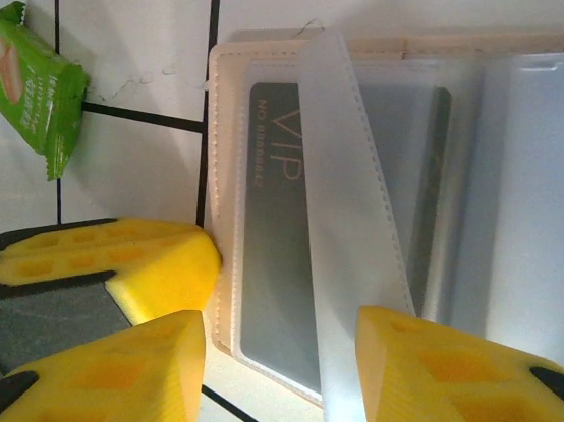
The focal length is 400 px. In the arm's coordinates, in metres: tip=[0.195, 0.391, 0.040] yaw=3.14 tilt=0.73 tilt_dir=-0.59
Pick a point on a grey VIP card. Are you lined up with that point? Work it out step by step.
Grey VIP card: pixel (274, 269)
Where the gripper would land if lowered vertically: (306, 313)
Error right in the image ~ -0.016 m
Error up in the image ~ 0.007 m
Image right, in the arm's axes = (cos(yaw), sin(yaw)) = (cos(3.14), sin(3.14)) = (-1.000, 0.002)
Image up, in the arm's axes = (-sin(yaw), cos(yaw)) = (-0.002, -1.000)
Move = error right * image right + error up * image up = -0.016 * (-1.000, 0.002) + 0.007 * (-0.002, -1.000) = (0.016, -0.007) m
New position = tip + move = (0.195, 0.391) + (0.016, -0.007) = (0.211, 0.384) m
Length of the move = sqrt(0.016**2 + (-0.007)**2) = 0.017 m
Lined up (within 0.02 m)? 0.017 < 0.02, so yes
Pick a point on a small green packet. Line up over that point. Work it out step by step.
Small green packet: pixel (36, 86)
Where the gripper would land if lowered vertically: (306, 313)
Error right in the image ~ -0.132 m
Error up in the image ~ 0.072 m
Image right, in the arm's axes = (cos(yaw), sin(yaw)) = (cos(3.14), sin(3.14)) = (-1.000, 0.002)
Image up, in the arm's axes = (-sin(yaw), cos(yaw)) = (-0.002, -1.000)
Move = error right * image right + error up * image up = -0.132 * (-1.000, 0.002) + 0.072 * (-0.002, -1.000) = (0.132, -0.072) m
New position = tip + move = (0.195, 0.391) + (0.132, -0.072) = (0.327, 0.319) m
Length of the move = sqrt(0.132**2 + (-0.072)**2) = 0.150 m
Lined up to begin with (within 0.02 m)? 0.150 >= 0.02, so no
